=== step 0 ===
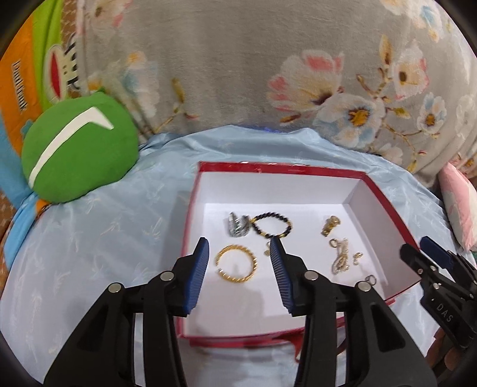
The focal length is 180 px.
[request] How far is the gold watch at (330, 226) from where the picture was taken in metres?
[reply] 0.302
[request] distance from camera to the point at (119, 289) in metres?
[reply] 0.061
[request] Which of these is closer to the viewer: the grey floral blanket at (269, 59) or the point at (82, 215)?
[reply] point at (82, 215)
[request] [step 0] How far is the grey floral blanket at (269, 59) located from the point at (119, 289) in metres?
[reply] 0.436
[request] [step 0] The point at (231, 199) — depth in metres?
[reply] 0.332
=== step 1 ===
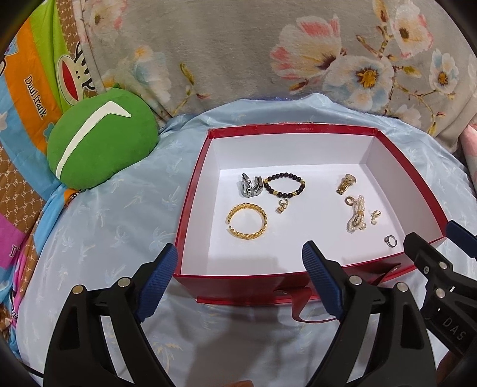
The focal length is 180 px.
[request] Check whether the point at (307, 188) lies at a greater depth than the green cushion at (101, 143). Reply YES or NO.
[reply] NO
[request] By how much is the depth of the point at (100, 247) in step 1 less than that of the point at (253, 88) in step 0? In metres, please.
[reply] 0.131
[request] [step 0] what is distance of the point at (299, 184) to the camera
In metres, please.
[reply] 0.319
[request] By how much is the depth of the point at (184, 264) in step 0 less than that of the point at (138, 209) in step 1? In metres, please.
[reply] 0.219
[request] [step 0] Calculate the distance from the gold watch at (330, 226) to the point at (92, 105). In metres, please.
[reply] 0.625
